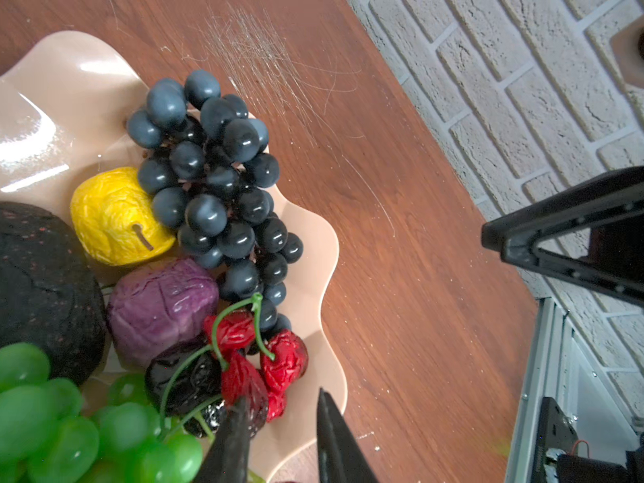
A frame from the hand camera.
Question: After mirroring the image left-to-right, is the fruit bowl at (11, 138) on the right or left side?
Answer: right

Question: Of right or left, which half of the picture lacks the part of the fruit bowl at (11, 138)?
Answer: right

